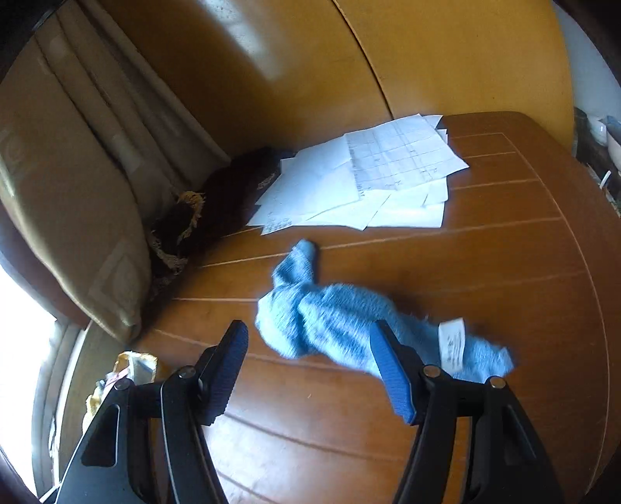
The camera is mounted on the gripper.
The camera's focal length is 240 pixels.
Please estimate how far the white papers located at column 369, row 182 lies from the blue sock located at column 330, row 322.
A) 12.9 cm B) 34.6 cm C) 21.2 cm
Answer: C
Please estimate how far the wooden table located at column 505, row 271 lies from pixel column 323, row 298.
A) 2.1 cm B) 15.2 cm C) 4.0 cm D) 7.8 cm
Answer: B
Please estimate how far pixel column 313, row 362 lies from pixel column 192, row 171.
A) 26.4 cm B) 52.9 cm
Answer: B
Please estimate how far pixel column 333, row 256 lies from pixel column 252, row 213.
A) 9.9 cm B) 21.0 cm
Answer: B
